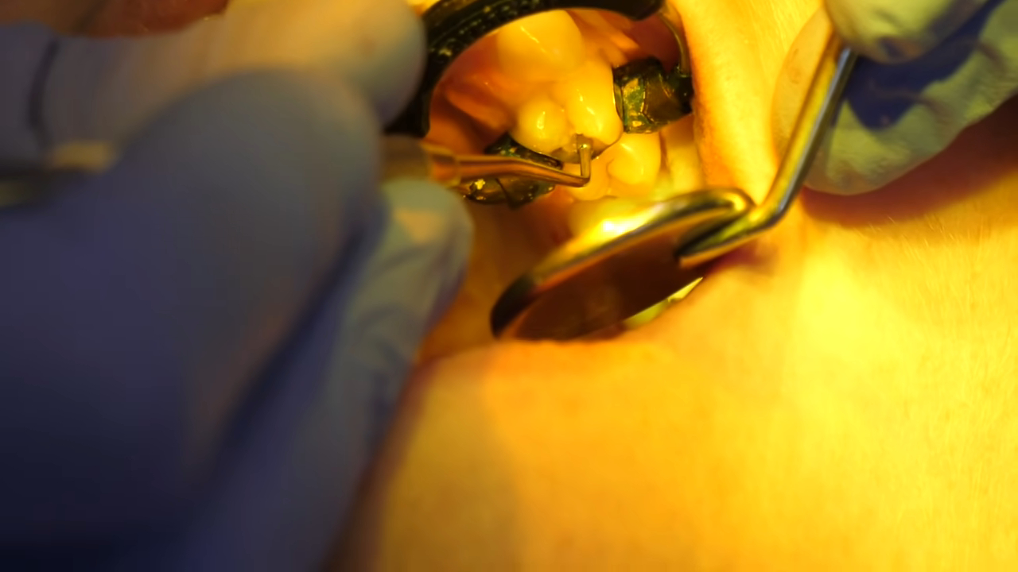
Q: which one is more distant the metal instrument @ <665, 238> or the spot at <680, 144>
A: the spot at <680, 144>
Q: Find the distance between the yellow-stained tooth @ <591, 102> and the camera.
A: roughly 11.2 cm
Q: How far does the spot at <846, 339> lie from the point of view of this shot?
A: roughly 9.6 cm
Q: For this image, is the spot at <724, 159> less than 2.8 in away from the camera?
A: nope
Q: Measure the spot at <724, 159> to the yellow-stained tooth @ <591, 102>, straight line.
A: roughly 1.6 cm
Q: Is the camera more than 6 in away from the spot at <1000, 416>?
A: nope
